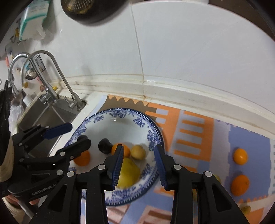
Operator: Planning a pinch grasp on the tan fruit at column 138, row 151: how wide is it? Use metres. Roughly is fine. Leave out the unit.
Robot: 0.03
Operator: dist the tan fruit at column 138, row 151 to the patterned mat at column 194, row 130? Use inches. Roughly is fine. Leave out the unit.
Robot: 5
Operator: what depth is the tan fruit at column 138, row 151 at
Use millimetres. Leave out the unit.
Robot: 169
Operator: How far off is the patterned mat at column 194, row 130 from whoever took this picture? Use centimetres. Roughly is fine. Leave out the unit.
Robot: 20
